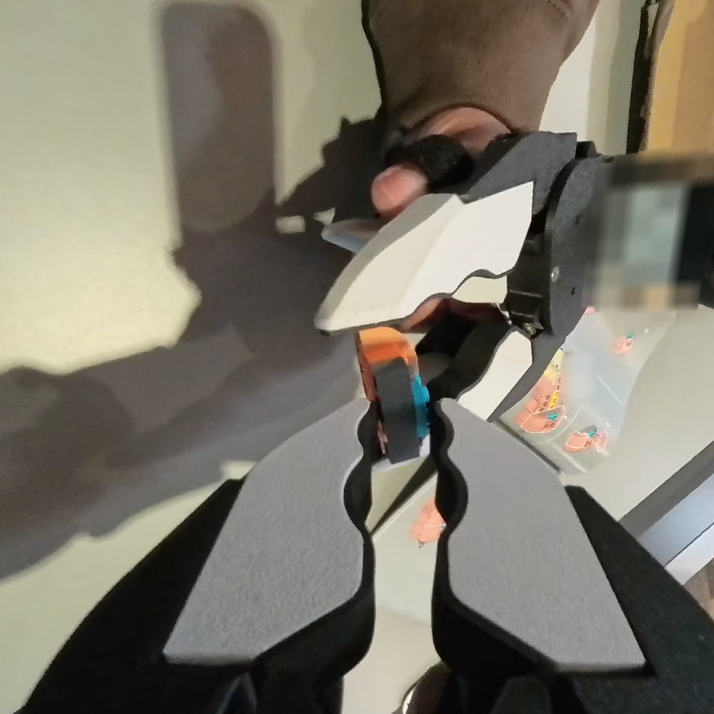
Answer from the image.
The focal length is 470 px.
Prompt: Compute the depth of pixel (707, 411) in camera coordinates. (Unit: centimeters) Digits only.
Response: 44.4

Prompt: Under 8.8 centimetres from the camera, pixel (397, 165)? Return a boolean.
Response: false

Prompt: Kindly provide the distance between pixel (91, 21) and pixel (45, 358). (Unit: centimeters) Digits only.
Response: 14.9

